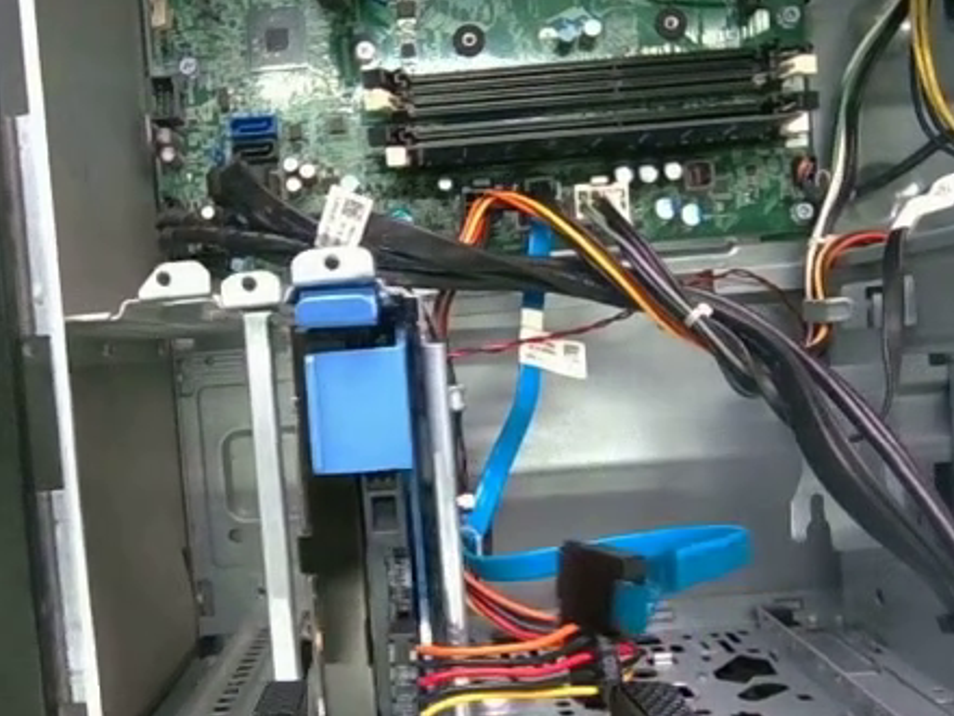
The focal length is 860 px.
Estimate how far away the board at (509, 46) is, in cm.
31.5
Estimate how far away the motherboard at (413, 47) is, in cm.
31.4
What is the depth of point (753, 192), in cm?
31.9
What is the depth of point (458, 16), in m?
0.319
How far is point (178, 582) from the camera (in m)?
0.314
